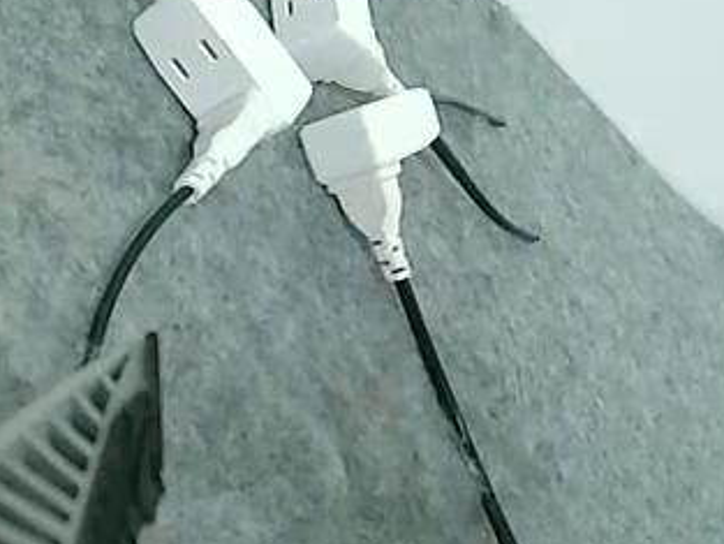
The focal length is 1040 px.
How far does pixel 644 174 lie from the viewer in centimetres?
65.6

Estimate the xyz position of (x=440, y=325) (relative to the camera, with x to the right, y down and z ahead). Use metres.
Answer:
(0.028, 0.019, 0.383)

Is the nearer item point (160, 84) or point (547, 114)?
point (160, 84)

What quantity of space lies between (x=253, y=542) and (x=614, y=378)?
10.97 inches

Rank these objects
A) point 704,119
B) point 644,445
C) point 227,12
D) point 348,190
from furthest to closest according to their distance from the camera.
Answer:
point 704,119 > point 644,445 > point 348,190 > point 227,12

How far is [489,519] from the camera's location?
1.192 ft

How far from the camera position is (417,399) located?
35.2 centimetres

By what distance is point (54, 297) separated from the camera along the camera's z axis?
235 millimetres

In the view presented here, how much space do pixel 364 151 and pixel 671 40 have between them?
33.2cm

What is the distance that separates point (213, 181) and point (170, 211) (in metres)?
0.017

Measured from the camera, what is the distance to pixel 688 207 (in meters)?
0.716

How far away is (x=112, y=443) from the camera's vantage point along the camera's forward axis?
0.105 m

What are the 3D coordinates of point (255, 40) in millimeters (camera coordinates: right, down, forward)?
(-30, -65, 287)

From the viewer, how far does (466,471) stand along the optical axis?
1.186 feet

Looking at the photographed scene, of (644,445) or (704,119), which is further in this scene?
(704,119)

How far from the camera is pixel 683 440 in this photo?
0.548 meters

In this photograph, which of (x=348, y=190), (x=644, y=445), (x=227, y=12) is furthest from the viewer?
(x=644, y=445)

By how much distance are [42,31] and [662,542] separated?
354 mm

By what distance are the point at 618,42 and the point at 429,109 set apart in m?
0.277

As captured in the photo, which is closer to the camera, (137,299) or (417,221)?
(137,299)

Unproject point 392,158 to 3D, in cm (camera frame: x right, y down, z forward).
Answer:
(1.0, -3.7, 33.9)

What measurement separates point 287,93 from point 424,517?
137 mm

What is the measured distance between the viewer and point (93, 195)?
0.839ft
